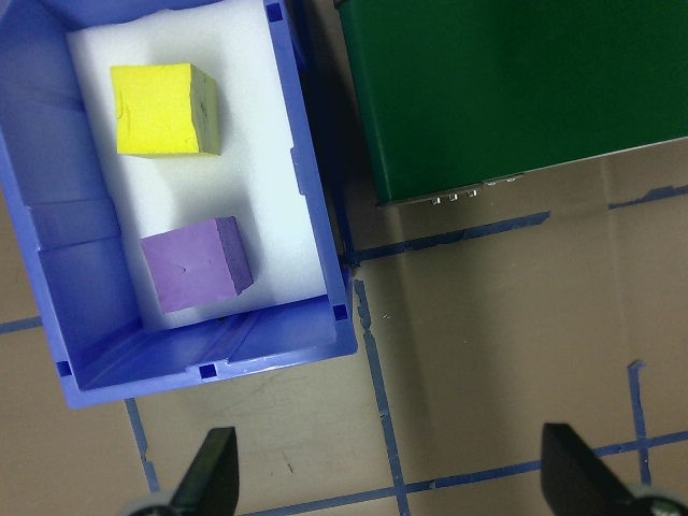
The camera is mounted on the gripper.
The spot at pixel (511,192) and the spot at pixel (474,189) differ in depth, and the closer of them is the spot at pixel (474,189).
The picture puts the spot at pixel (155,339) at a depth of 42.7cm.
The camera is separated from the spot at pixel (83,488) by 50.2cm.
The spot at pixel (60,258) sits deeper in the scene than the spot at pixel (219,441), by 21.4cm.
The distance from the camera to the spot at pixel (651,127) is 36.6cm.
